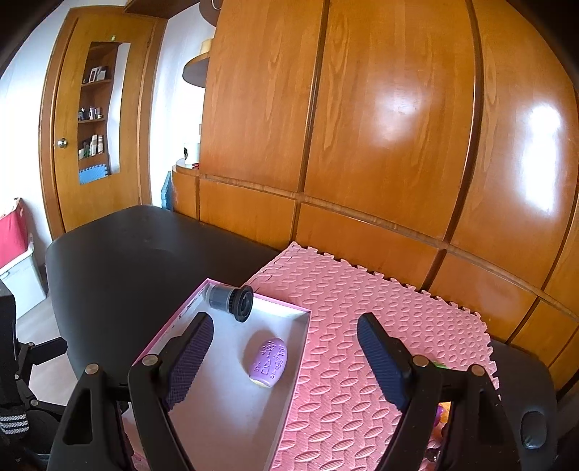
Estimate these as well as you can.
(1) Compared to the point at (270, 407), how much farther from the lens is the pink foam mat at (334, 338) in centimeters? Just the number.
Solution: 11.5
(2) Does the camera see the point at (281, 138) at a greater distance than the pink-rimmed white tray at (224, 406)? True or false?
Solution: True
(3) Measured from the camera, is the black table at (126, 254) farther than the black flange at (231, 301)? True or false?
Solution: True
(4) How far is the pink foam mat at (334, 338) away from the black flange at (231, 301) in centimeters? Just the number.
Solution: 17.4
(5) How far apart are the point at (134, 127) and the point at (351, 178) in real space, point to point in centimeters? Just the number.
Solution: 184.7
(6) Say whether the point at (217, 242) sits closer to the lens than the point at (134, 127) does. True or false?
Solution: True
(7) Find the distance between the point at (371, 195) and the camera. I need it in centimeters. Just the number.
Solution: 46.0
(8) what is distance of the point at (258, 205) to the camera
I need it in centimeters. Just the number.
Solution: 61.7
